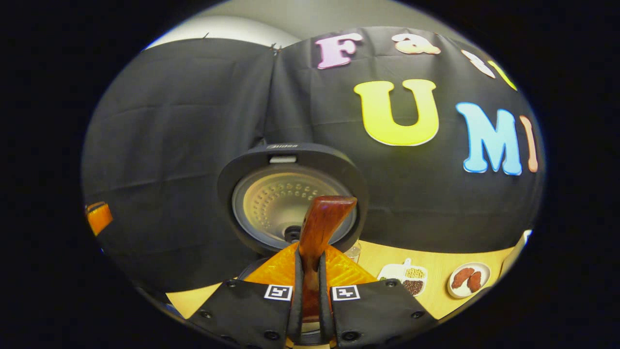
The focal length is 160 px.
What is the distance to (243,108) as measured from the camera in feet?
2.372

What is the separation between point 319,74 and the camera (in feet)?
2.091

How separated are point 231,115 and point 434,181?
38.76 inches

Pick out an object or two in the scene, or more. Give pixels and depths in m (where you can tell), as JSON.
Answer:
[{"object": "lid", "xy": [271, 201]}, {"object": "glass bottle", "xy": [353, 251]}, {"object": "handle", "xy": [323, 224], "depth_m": 0.097}, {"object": "wooden table", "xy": [450, 264]}]

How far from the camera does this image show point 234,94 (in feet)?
2.192

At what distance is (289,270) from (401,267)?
465 mm

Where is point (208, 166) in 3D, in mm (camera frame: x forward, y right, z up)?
(605, -477, 60)

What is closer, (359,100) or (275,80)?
(359,100)

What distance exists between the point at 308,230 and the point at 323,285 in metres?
0.043

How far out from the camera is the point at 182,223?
490 mm

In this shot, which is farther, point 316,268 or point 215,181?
point 215,181

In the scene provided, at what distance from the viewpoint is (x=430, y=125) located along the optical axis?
0.404m

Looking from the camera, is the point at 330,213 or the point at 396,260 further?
the point at 396,260

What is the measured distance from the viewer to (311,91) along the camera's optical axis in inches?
26.50

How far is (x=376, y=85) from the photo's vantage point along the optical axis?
496 millimetres

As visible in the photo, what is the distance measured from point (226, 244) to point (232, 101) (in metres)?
0.860

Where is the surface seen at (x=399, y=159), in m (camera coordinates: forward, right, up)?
(0.504, 0.328, 0.079)

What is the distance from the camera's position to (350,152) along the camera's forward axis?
1.971 ft
